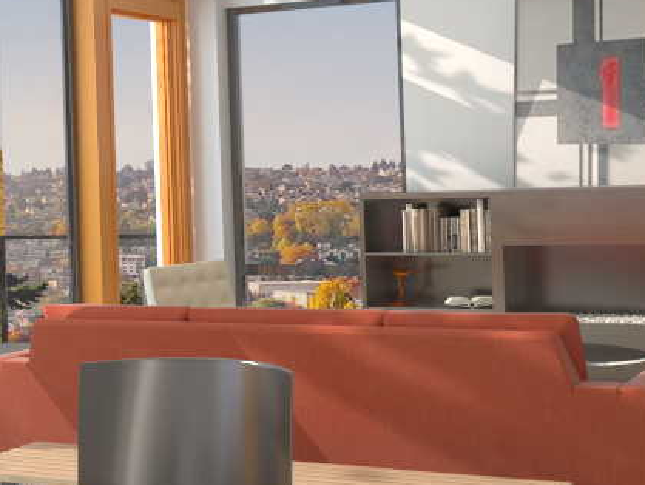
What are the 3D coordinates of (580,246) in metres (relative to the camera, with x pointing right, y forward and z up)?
(1.58, 8.58, -0.02)

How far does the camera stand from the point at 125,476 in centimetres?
277

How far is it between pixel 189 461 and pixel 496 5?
708 centimetres

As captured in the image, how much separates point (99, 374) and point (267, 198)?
751cm

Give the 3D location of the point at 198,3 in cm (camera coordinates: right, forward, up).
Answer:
(-93, 1015, 179)

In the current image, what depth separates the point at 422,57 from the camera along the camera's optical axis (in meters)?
9.62

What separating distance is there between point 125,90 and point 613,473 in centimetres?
591

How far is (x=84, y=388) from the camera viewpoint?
2755mm

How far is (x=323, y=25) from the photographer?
998cm

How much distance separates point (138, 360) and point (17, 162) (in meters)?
6.02

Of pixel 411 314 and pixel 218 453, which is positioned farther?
pixel 411 314

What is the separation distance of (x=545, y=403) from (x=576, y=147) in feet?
15.3

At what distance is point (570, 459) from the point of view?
176 inches

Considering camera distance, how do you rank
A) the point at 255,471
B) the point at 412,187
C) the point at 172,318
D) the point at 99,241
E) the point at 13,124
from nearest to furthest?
the point at 255,471 → the point at 172,318 → the point at 13,124 → the point at 99,241 → the point at 412,187

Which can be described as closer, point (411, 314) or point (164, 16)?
point (411, 314)

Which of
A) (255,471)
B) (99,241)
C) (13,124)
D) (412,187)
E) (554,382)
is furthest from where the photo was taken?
(412,187)

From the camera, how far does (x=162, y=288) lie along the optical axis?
750 cm

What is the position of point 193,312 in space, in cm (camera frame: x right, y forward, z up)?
(-47, 501, -26)

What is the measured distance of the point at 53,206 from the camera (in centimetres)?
892

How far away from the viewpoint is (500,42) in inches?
370

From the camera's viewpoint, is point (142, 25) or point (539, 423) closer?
point (539, 423)

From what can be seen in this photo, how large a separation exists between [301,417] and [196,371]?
6.83ft

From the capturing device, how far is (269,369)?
2.67 m
